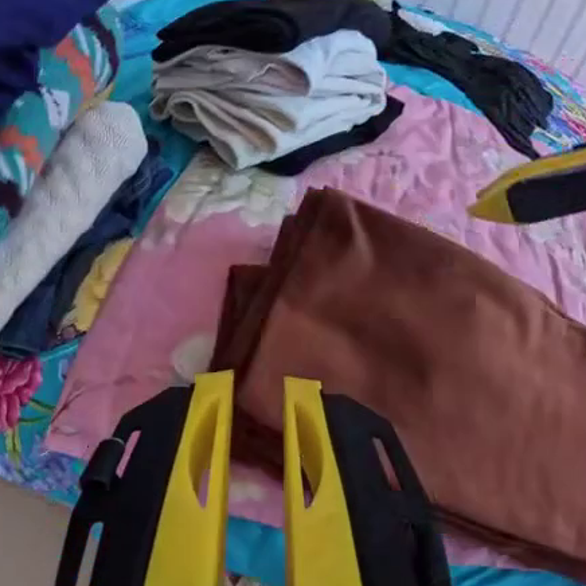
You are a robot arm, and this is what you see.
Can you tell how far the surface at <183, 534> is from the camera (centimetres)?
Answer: 6.2
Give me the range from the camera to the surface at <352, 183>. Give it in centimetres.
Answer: 51.2
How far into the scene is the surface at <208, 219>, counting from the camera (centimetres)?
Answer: 41.3
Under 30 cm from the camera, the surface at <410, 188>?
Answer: No.
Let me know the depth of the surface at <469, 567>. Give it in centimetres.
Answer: 27.5
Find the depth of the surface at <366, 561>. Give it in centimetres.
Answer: 5.9
